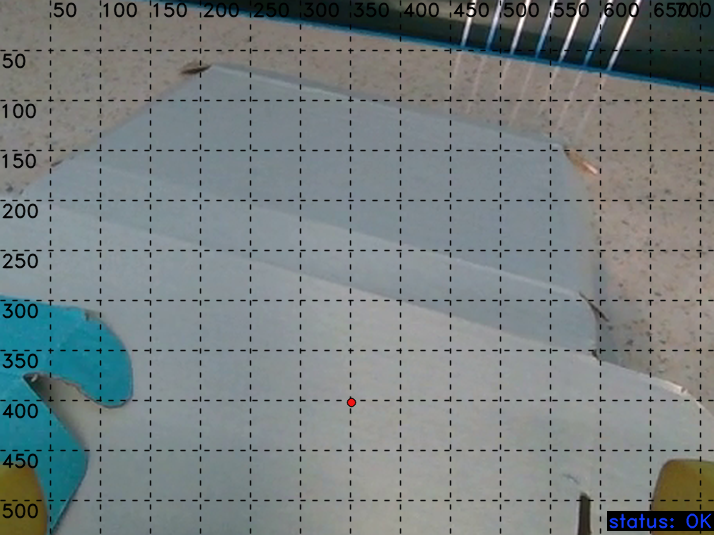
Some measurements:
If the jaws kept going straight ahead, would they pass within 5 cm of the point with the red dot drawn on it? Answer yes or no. yes
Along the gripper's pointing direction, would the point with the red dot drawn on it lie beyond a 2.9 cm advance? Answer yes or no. yes
